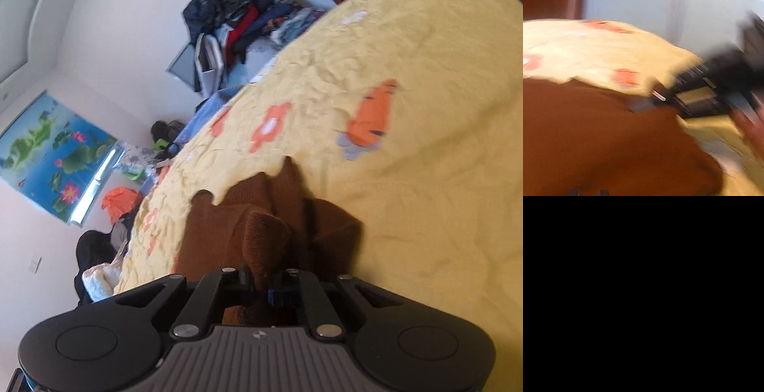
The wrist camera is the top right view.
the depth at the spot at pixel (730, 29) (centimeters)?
Roughly 90.8 cm.
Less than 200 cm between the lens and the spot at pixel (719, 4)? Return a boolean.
True
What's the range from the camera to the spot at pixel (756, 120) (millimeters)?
Looks like 260 mm.
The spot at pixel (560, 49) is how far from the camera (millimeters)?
Its depth is about 557 mm.
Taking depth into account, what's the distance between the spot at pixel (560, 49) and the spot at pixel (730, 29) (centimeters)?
63.4 cm
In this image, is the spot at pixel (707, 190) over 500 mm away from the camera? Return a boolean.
False
